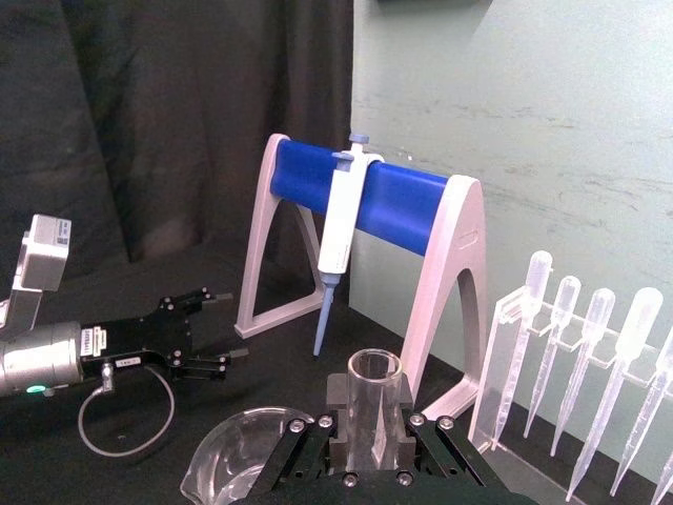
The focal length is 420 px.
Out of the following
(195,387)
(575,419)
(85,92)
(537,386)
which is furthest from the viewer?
(575,419)

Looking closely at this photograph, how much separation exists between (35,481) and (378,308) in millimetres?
803

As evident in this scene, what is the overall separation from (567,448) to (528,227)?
15.65 inches

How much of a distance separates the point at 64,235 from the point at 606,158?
67.4 cm

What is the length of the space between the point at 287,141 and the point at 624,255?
52.6cm

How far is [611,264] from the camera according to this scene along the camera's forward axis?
63.6 cm

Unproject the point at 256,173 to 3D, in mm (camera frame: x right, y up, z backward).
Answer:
(-169, 170, -877)

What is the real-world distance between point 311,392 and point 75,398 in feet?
0.90

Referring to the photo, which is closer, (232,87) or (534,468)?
(534,468)

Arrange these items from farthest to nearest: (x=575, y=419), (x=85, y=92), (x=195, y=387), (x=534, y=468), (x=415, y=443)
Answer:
1. (x=575, y=419)
2. (x=85, y=92)
3. (x=195, y=387)
4. (x=534, y=468)
5. (x=415, y=443)

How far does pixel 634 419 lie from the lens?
68.7 centimetres

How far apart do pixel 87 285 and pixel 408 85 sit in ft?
2.29

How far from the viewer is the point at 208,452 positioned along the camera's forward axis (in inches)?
11.16

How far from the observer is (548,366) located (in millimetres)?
328

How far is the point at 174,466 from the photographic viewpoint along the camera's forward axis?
1.322 feet

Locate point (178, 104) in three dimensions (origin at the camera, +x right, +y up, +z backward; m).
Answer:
(-0.288, 0.272, -0.753)

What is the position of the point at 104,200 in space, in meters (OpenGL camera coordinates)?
(-0.407, 0.093, -0.725)

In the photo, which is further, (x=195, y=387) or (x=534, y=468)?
(x=195, y=387)

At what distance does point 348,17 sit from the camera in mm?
795

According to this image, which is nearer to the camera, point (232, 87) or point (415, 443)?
point (415, 443)

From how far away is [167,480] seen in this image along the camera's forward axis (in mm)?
390

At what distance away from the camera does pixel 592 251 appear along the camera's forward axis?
650mm

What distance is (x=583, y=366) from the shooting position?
303 millimetres
